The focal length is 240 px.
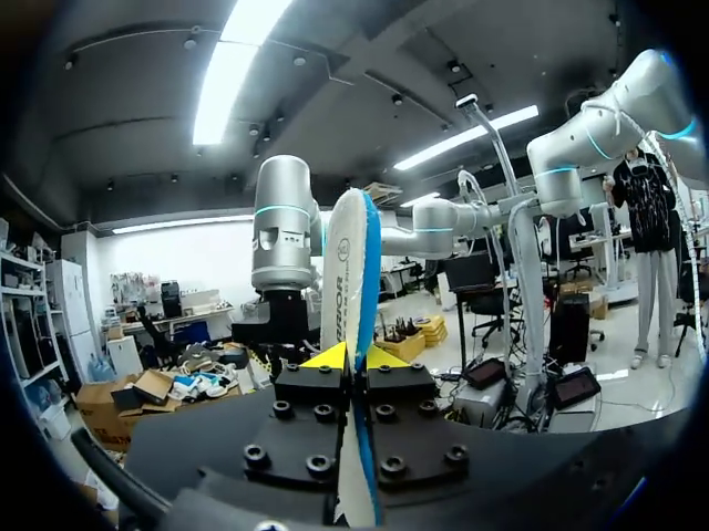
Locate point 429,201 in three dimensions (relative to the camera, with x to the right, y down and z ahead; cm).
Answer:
(21.1, -16.9, 64.7)

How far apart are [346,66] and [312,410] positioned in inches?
101.53

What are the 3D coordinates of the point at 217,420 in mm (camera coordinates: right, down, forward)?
(-368, 428, 426)

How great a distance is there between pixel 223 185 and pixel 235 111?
6.540 ft

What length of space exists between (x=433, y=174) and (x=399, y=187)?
0.932 m

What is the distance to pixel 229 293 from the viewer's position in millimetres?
4094

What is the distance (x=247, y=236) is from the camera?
453.0cm

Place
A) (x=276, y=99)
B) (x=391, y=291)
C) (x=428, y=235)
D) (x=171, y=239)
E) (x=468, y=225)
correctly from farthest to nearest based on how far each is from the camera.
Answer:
(x=391, y=291)
(x=171, y=239)
(x=276, y=99)
(x=468, y=225)
(x=428, y=235)

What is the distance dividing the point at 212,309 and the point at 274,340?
14.618ft

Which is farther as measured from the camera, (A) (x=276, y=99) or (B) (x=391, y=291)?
(B) (x=391, y=291)

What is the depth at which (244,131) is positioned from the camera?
280.1 centimetres

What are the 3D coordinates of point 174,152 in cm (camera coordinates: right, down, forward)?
(-286.1, -169.1, 254.8)

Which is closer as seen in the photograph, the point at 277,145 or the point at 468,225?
the point at 468,225

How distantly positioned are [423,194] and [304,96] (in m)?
4.224

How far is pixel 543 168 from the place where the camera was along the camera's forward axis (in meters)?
0.375

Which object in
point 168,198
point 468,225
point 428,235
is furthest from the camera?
point 168,198

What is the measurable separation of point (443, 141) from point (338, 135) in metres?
1.786

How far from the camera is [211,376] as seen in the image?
3.480 ft

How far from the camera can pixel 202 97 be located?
3.770 ft

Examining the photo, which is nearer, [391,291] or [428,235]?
[428,235]

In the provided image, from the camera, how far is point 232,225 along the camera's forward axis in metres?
4.354

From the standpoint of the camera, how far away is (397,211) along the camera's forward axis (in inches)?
273.36

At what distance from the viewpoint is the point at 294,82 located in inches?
85.16
